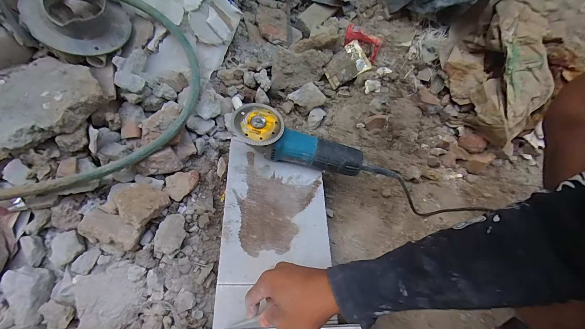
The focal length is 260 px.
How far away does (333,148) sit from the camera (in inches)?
21.04

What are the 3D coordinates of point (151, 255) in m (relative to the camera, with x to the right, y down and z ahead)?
(-0.253, 0.164, 0.475)

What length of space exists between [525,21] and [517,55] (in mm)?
89

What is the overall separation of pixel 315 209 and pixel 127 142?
1.302ft

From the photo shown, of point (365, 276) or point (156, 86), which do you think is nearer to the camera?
point (365, 276)

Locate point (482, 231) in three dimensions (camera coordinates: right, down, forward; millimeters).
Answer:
(204, 72, 284)

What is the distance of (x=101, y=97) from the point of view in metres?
0.48

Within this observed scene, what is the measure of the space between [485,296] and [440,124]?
55.0 cm

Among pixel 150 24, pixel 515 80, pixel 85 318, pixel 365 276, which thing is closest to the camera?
pixel 365 276

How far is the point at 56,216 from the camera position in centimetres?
46.5

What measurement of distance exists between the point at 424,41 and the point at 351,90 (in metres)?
0.24

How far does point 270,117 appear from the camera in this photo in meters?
0.52

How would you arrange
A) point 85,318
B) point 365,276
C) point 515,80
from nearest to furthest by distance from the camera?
1. point 365,276
2. point 85,318
3. point 515,80

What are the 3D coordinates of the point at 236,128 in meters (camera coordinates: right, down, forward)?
(-0.104, -0.066, 0.488)

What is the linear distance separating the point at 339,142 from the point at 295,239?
30.6cm

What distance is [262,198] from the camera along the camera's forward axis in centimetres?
52.2

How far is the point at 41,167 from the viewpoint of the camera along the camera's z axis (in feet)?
1.52

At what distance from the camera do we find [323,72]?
2.336 feet

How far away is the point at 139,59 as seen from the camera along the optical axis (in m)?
0.55

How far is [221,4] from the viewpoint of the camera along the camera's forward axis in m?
0.64

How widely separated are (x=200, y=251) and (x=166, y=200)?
11.5 cm

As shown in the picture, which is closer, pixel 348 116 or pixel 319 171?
pixel 319 171

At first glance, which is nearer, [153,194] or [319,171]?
[153,194]
